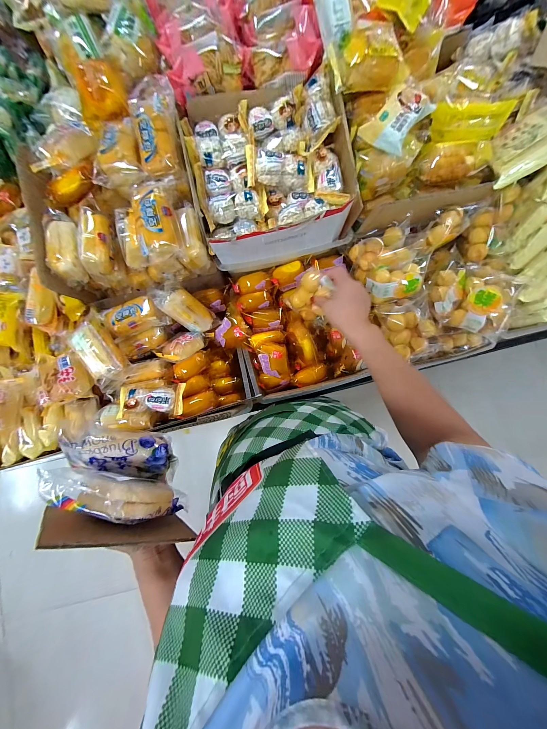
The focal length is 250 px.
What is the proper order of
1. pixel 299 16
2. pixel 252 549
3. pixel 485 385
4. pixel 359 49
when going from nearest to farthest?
1. pixel 252 549
2. pixel 359 49
3. pixel 299 16
4. pixel 485 385

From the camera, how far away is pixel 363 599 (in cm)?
15.2

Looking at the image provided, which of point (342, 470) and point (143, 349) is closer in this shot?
point (342, 470)

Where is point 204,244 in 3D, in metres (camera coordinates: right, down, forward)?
(-0.132, -0.230, 0.472)

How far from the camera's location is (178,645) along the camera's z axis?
194mm

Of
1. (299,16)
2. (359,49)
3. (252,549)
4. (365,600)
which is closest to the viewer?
(365,600)

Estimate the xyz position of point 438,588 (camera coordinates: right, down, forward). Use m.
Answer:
(0.089, 0.121, 0.133)

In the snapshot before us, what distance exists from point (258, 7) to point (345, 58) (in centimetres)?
23.7

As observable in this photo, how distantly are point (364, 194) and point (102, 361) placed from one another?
1.916 ft

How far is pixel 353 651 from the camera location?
0.441ft

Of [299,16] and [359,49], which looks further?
[299,16]

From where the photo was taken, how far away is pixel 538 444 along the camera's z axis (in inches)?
49.53

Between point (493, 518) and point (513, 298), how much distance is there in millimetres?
532

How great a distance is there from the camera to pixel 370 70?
399mm

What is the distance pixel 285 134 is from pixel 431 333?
19.68 inches

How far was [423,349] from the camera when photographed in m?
0.501

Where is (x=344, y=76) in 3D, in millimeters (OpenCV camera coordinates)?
(116, -474, 405)

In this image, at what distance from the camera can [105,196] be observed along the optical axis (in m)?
0.484

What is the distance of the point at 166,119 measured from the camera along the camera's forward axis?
410 millimetres

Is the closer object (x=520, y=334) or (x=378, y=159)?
(x=378, y=159)

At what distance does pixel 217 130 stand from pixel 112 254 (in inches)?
12.62

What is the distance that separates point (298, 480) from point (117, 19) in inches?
32.12

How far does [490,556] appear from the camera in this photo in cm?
14.1
